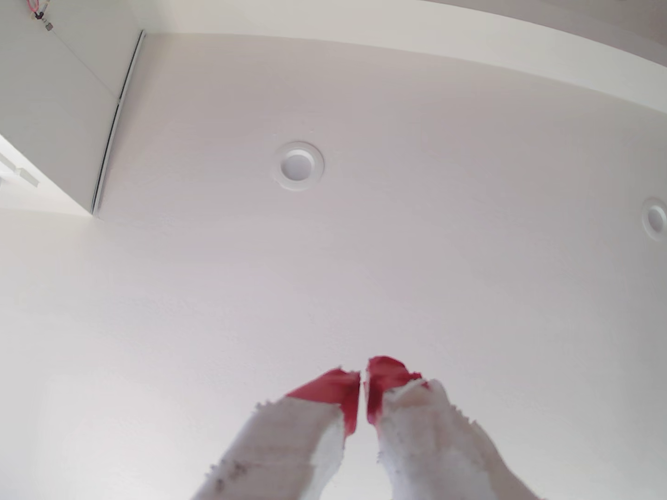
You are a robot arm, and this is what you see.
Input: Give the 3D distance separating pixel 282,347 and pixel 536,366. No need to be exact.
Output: Best guess: 25 cm.
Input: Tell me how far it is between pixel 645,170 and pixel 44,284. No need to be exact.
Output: About 68 cm, straight-line.
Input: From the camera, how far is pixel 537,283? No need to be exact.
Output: Depth: 54 cm.
